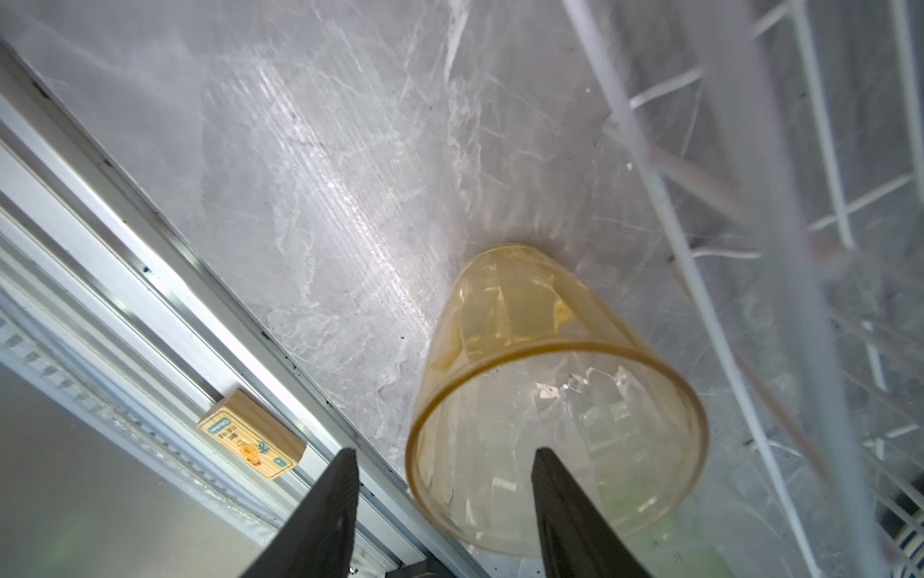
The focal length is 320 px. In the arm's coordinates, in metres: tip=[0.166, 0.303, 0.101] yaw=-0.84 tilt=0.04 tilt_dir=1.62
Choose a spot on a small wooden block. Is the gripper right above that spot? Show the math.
Small wooden block: at (238, 424)
Spot straight below the gripper: (452, 304)
Error right in the picture ≈ -0.130 m
Error up in the picture ≈ -0.074 m
Picture right, in the arm's axes = (cos(yaw), sin(yaw)) = (cos(-0.84), sin(-0.84)) = (0.667, -0.745)
Picture up, in the arm's axes = (-sin(yaw), cos(yaw)) = (0.745, 0.667)
Move = error right × picture right + error up × picture up = -0.130 × (0.667, -0.745) + (-0.074) × (0.745, 0.667) = (-0.142, 0.047) m
Goal = tip + move = (0.166, 0.303) + (-0.142, 0.047) = (0.024, 0.350) m
Distance to move = √((-0.142)² + 0.047²) = 0.150 m
Lined up (within 0.02 m)? 0.150 ≥ 0.02, so no
